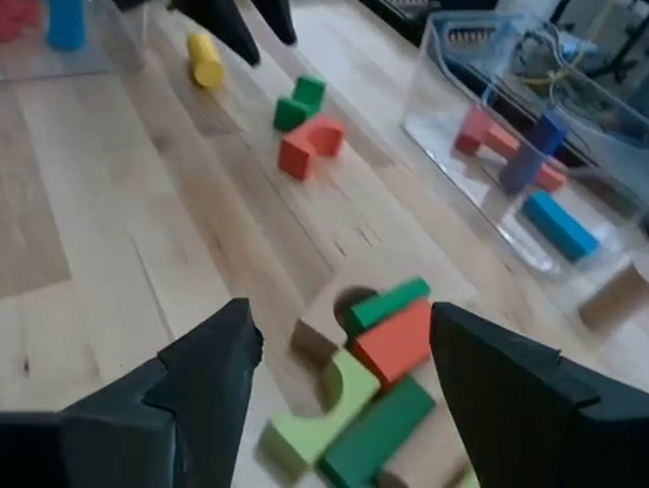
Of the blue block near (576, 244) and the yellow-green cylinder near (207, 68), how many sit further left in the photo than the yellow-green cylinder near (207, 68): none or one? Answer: none
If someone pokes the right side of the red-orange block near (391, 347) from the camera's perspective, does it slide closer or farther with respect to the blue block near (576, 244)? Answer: farther
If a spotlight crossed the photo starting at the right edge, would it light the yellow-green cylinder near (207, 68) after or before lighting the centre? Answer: after
